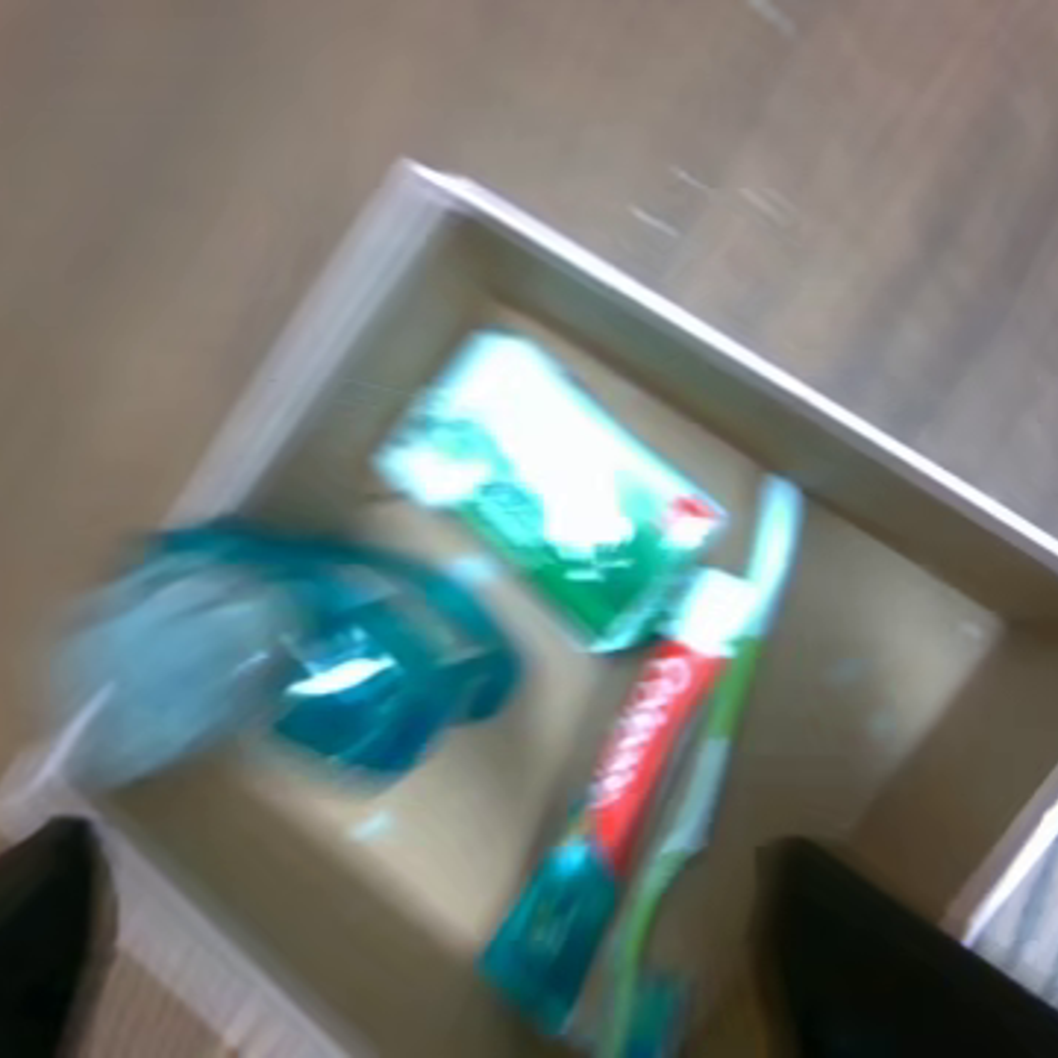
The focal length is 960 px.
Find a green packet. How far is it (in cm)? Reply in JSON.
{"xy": [506, 451], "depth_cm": 28.0}
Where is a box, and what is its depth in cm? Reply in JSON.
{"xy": [971, 662], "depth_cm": 27.2}
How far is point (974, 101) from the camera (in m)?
0.281
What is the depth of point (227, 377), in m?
0.339
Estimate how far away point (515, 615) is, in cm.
30.6
